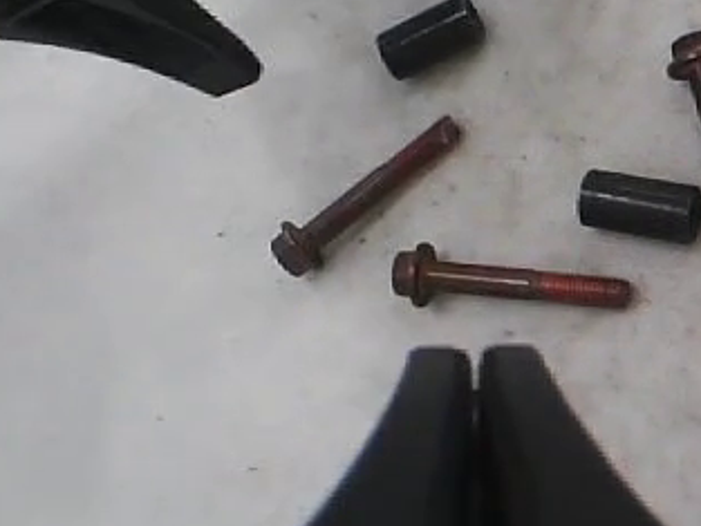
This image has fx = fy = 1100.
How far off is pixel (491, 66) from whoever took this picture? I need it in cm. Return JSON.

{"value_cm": 35.8}

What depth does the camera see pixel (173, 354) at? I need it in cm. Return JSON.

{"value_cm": 39.5}

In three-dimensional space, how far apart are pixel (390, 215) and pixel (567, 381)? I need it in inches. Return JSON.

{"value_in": 3.2}

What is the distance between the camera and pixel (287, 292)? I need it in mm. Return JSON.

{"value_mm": 379}

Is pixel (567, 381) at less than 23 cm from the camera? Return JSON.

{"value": false}

